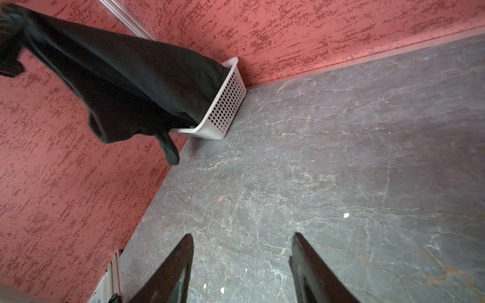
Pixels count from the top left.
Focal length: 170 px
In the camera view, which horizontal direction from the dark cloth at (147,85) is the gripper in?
right

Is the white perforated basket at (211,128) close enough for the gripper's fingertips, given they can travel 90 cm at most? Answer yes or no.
yes

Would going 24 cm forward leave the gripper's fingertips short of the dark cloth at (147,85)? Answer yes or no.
yes

